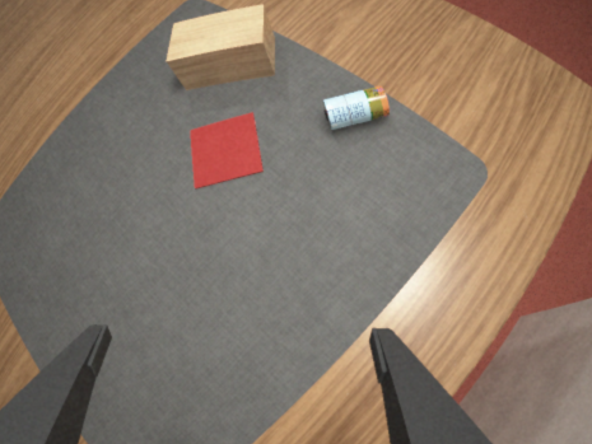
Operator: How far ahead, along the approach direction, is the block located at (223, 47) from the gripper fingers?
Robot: 28.0 centimeters.
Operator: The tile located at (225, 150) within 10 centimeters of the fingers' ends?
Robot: No.
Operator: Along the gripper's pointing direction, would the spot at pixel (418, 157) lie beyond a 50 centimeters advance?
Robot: No.
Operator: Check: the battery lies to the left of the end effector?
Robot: No.
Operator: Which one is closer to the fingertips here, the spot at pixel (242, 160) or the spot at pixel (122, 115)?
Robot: The spot at pixel (242, 160).
